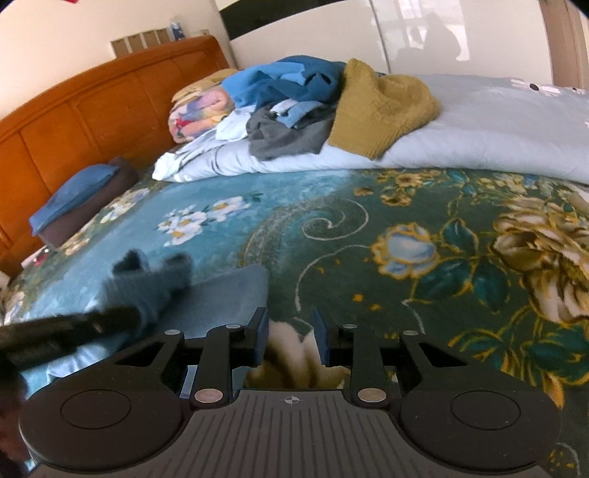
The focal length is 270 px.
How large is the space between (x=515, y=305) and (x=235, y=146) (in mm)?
571

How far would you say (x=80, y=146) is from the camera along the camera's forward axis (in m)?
0.853

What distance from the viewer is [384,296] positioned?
21.3 cm

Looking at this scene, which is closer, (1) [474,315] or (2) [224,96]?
(1) [474,315]

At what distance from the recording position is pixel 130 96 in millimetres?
1005

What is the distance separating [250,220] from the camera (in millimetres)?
396

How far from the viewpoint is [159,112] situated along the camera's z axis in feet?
3.769

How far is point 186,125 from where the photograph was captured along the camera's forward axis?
3.749ft

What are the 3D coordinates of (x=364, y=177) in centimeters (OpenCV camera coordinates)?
(10.9, -11.0, 39.5)

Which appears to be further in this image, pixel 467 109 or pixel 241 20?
pixel 241 20

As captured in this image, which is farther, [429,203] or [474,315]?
[429,203]

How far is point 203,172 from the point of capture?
0.617 m

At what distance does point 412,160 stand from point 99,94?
1.307m

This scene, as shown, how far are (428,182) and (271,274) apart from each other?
239 millimetres

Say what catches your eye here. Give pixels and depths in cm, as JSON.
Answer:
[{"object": "bed", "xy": [368, 206], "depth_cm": 33.0}, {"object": "pale quilt", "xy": [497, 129], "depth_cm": 29.8}]

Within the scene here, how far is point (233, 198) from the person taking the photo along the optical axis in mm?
484

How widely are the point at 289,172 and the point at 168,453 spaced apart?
0.492 m

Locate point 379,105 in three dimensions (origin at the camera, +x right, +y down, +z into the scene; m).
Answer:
(0.134, -0.224, 0.365)
